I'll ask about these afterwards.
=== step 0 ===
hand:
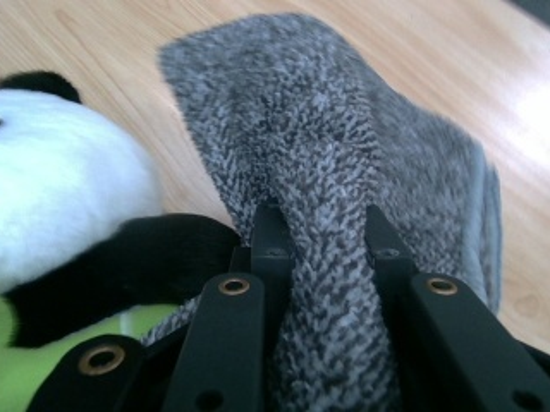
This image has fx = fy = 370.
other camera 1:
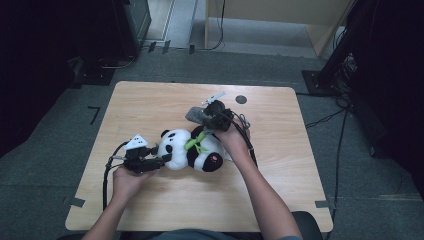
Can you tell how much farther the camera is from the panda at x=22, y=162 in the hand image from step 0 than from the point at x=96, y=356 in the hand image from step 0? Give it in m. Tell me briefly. Just about 0.060 m.
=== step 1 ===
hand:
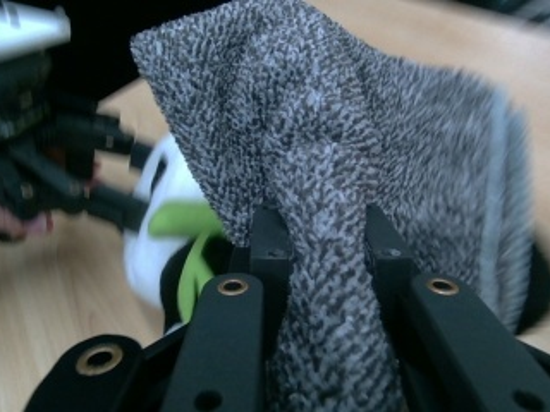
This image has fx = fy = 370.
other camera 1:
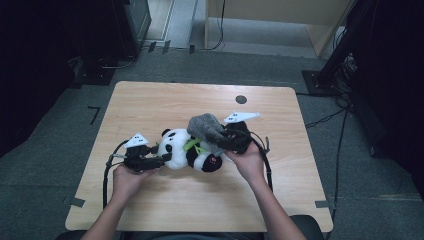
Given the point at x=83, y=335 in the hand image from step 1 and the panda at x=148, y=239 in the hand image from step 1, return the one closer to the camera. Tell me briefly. Should be the panda at x=148, y=239 in the hand image from step 1.
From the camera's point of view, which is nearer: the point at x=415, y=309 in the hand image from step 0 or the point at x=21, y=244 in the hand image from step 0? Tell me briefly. The closer one is the point at x=415, y=309 in the hand image from step 0.
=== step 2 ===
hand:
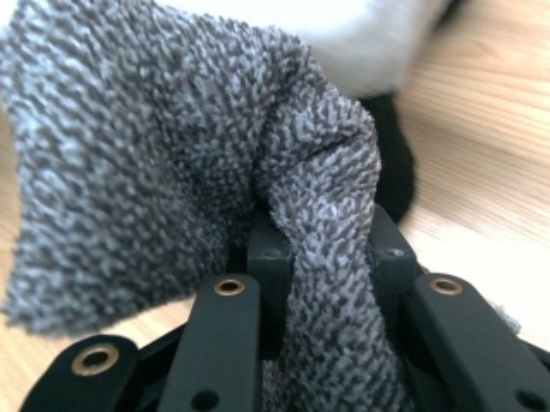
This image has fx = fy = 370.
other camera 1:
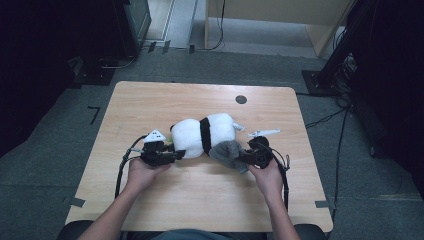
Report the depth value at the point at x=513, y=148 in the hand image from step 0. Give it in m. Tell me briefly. Depth: 0.235 m.
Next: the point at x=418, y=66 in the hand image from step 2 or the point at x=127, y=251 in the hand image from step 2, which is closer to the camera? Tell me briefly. the point at x=127, y=251 in the hand image from step 2
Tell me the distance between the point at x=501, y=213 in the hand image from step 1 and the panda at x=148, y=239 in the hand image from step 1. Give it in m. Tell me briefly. Around 0.160 m.
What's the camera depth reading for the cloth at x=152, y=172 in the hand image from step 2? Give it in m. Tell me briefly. It's about 0.073 m away.
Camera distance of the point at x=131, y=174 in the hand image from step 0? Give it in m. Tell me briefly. Somewhere near 0.142 m.
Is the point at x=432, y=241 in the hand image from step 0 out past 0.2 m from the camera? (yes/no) No.
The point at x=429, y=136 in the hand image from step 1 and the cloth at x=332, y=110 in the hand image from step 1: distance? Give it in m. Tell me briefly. That's roughly 0.083 m.
